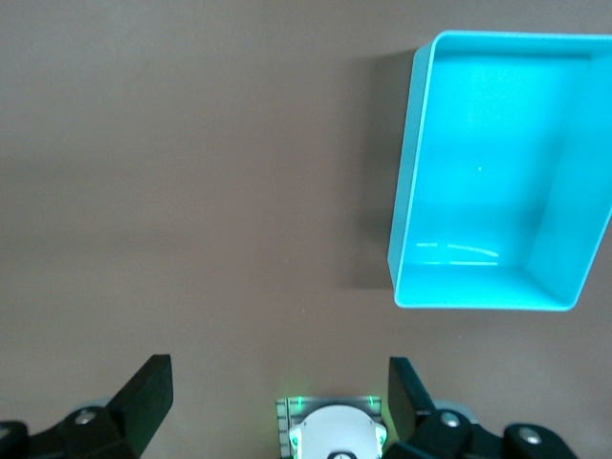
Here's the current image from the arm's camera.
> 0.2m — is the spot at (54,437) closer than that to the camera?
yep
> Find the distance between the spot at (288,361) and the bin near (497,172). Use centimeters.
45.5cm
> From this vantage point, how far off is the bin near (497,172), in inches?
20.2in
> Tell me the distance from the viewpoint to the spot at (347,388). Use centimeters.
67.8cm
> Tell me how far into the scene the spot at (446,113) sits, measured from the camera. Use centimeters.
48.0cm
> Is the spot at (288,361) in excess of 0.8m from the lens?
nope
